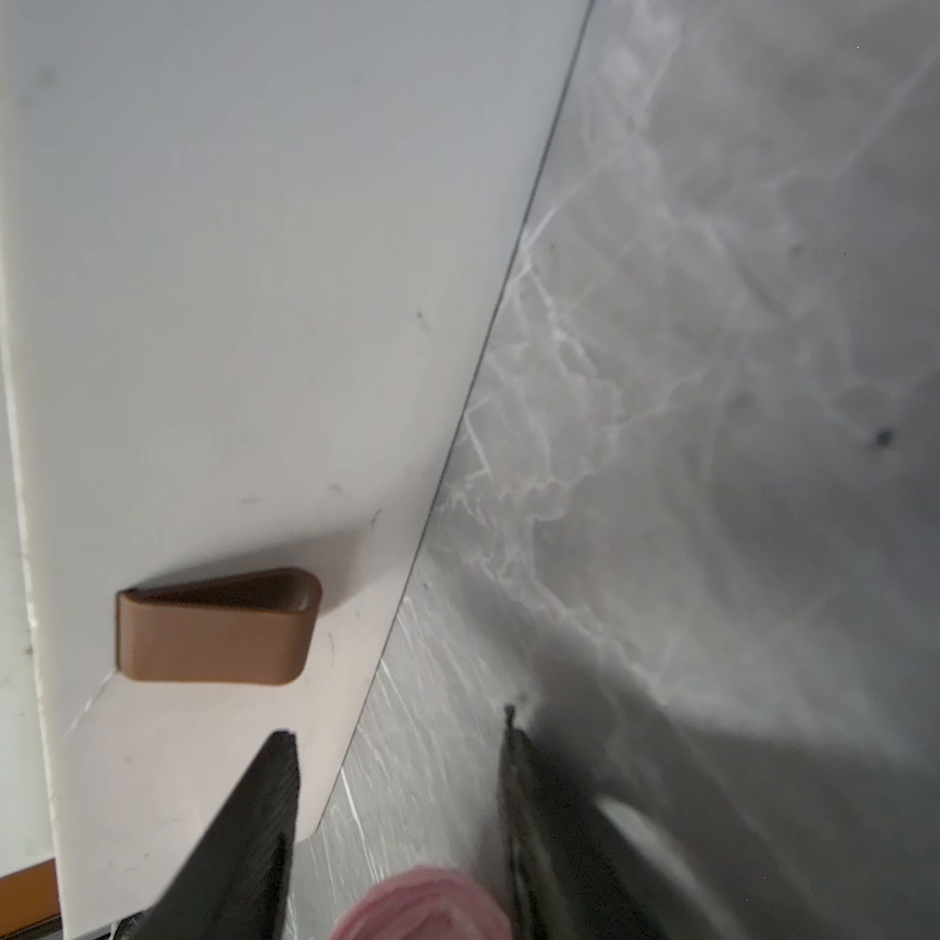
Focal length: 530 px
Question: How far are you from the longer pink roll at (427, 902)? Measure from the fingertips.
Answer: Something like 30 millimeters.

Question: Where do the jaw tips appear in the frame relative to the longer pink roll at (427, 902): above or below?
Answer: In the frame, the jaw tips are above the longer pink roll at (427, 902).

